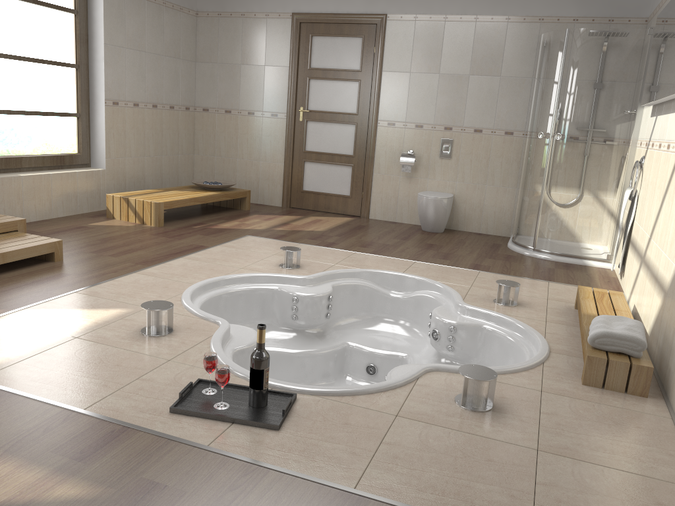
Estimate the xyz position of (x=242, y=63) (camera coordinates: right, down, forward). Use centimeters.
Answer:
(-108, -216, 666)

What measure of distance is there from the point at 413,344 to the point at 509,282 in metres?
0.76

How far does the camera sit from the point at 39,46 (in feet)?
16.6

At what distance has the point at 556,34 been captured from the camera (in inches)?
191

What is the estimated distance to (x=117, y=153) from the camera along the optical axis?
586 cm

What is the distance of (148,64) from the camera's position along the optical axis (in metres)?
6.10

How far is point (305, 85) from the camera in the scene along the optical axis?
21.2 feet

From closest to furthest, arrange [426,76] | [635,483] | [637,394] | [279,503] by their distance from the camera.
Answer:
[279,503]
[635,483]
[637,394]
[426,76]

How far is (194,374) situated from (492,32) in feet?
15.5

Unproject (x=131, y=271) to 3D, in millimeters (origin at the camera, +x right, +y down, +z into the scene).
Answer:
(-1321, 120, 3749)

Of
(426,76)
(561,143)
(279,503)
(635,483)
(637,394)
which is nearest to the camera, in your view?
(279,503)

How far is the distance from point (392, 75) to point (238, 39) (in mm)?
1859

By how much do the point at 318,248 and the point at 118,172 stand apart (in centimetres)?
246

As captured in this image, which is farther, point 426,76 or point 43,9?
point 426,76

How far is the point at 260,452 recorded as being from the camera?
1865 mm

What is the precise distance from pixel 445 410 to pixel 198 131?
5623 mm

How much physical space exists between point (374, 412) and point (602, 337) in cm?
113

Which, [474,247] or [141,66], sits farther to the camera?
[141,66]

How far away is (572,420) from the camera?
2.23 metres

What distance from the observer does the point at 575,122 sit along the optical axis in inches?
189

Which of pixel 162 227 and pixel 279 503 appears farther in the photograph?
pixel 162 227

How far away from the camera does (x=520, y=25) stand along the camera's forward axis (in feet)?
18.3

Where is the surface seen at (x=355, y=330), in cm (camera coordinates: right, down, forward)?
(13, 54, 410)
